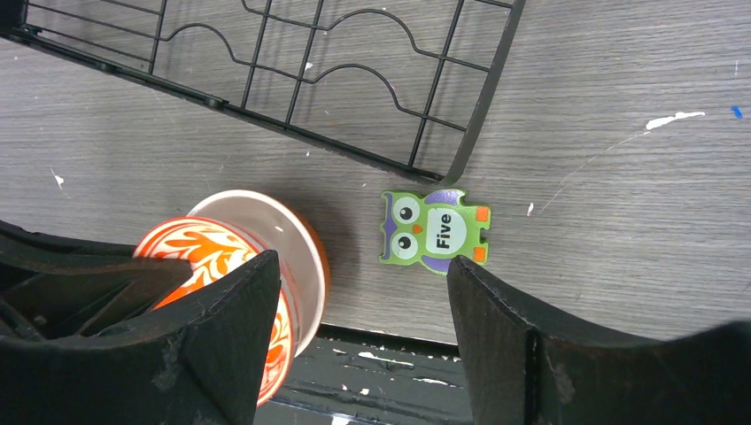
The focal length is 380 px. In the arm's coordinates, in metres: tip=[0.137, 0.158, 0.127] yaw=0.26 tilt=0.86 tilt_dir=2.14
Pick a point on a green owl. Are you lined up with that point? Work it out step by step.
Green owl: pixel (431, 227)
Going straight down, the gripper lands at: (418, 236)
Error right in the picture ~ 0.008 m
Error up in the picture ~ 0.005 m
Picture right, in the arm's axes = (cos(yaw), sin(yaw)) = (cos(0.26), sin(0.26)) = (0.966, 0.257)
Picture up, in the arm's axes = (-sin(yaw), cos(yaw)) = (-0.257, 0.966)
Move = error right * picture right + error up * picture up = 0.008 * (0.966, 0.257) + 0.005 * (-0.257, 0.966) = (0.006, 0.007) m
Target = tip + move = (0.137, 0.158) + (0.006, 0.007) = (0.143, 0.165) m
Length of the move = sqrt(0.006**2 + 0.007**2) = 0.009 m
Lined up (within 0.02 m)? 0.009 < 0.02, so yes
